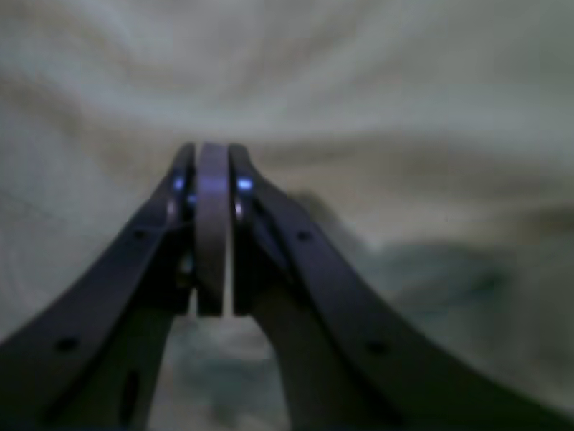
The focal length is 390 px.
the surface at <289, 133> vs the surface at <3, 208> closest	The surface at <289, 133>.
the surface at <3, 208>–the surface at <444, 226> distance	309 millimeters.
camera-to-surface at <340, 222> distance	177 millimeters.
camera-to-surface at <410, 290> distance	170 millimeters.
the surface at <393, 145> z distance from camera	166 millimeters.
